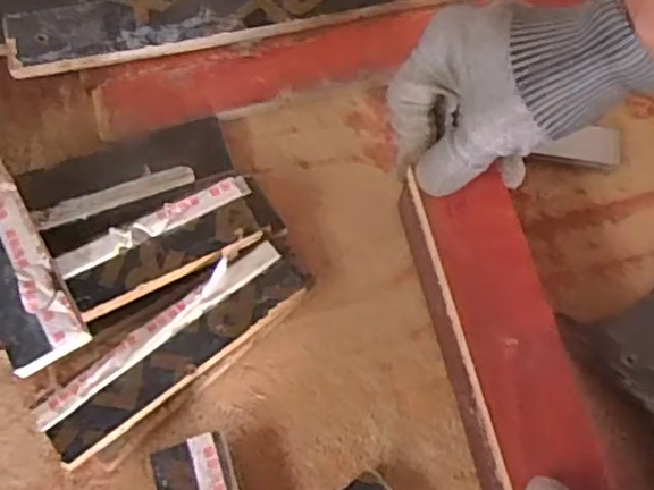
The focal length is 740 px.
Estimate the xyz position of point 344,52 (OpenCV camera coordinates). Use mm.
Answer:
(12, -131, 505)

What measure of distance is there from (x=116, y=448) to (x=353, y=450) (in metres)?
0.13

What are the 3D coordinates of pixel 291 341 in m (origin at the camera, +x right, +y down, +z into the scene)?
(-0.022, 0.058, 0.445)

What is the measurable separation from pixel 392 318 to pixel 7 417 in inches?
9.21

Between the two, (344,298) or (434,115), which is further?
(344,298)

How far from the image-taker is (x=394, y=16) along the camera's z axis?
50.9 cm

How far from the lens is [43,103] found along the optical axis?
1.598ft

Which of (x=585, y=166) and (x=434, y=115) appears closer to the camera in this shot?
(x=434, y=115)

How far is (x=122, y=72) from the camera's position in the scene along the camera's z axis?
1.602 ft

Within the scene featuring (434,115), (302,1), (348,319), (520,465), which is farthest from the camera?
(302,1)

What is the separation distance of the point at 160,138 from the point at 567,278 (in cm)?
27.0

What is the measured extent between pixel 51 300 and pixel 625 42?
30.6 cm

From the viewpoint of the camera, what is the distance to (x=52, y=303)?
1.256 ft

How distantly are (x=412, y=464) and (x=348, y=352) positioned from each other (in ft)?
0.24

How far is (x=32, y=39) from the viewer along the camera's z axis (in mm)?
475

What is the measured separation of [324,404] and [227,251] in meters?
0.11

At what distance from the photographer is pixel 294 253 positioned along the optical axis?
45.8 centimetres

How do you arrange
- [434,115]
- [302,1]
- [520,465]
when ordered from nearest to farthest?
[520,465] → [434,115] → [302,1]

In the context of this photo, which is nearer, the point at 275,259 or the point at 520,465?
the point at 520,465

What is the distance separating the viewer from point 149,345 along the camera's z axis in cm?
41.0

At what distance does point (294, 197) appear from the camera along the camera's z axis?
0.47 m

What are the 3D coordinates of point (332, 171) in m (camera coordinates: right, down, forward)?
(0.003, -0.048, 0.484)

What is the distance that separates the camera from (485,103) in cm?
35.8
